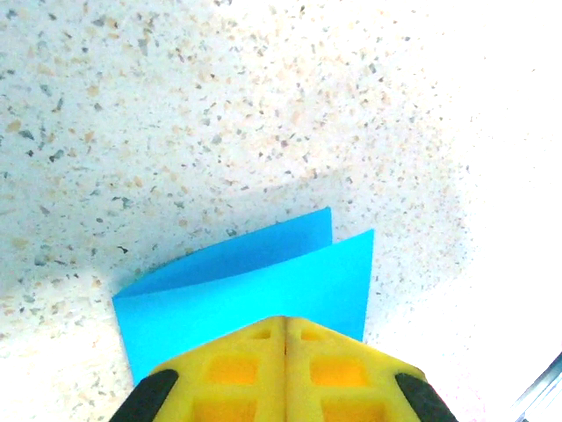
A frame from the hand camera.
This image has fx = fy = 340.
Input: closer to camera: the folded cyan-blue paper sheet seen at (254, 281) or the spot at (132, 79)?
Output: spot at (132, 79)
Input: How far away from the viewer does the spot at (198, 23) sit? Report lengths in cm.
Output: 10.7
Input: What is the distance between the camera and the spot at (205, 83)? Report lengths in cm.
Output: 11.3
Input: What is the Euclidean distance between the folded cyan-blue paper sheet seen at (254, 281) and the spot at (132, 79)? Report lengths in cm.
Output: 8.8
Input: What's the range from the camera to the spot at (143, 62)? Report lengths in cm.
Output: 10.1
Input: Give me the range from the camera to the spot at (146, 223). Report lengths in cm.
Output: 11.1
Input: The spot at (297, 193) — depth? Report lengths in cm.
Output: 14.5
